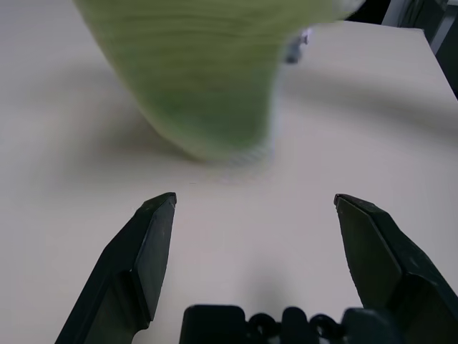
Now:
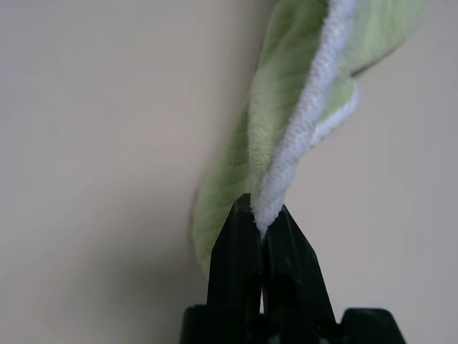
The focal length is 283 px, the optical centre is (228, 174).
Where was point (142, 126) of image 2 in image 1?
[59, 206]
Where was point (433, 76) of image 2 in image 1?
[310, 142]
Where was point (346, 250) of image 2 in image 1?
[250, 288]
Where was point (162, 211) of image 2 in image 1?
[72, 279]
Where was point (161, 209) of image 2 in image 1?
[70, 278]
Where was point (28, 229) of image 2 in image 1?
out of view
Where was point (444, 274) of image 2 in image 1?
[338, 295]
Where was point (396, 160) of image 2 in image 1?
[288, 207]
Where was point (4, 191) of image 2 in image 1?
out of view
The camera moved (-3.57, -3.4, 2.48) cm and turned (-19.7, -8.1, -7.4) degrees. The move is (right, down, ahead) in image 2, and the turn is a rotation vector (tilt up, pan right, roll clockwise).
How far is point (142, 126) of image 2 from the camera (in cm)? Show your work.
In image 1: (59, 206)
Lens distortion: small
Corrected for the turn = (59, 206) rotated by (19.7, 8.1, 7.4) degrees = (109, 90)
Parallax in y = 90 - 126 = -36 px
Pixels from centre = 90 - 174 = -84 px
Depth = (focal length × move down - pixels from centre × move ahead) / parallax = (283 × (-3.4) - (-84) × 2.48) / (-36) = (-962.2 - (-208.32)) / (-36) = -753.88 / (-36) = 20.9 cm
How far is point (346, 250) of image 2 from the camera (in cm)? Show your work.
In image 1: (250, 288)
Lens distortion: small
Corrected for the turn = (250, 288) rotated by (19.7, 8.1, 7.4) degrees = (280, 190)
Parallax in x = 280 - 346 = -66 px
Pixels from centre = 280 - 228 = 52 px
Depth = (focal length × move right - pixels from centre × move ahead) / parallax = (283 × (-3.57) - 52 × 2.48) / (-66) = (-1010.31 - 128.96) / (-66) = -1139.27 / (-66) = 17.3 cm
